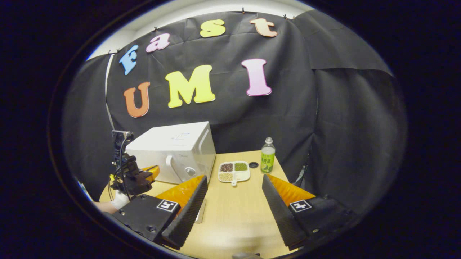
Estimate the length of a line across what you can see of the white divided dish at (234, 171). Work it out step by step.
Actual size ≈ 16.3 cm
Edge pixels: (217, 174), (250, 172)
Size in the image = √((250 - 217)² + (174 - 172)²) = 33 px
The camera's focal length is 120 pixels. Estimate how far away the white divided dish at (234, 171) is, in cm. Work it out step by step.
Distance from the camera = focal length × actual size / size in the image = 120 × 16.3 / 33 = 59.3 cm
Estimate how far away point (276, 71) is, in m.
0.634
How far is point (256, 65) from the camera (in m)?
0.638
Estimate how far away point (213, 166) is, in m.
0.629
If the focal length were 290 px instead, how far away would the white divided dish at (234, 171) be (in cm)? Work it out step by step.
Distance from the camera = focal length × actual size / size in the image = 290 × 16.3 / 33 = 143.2 cm
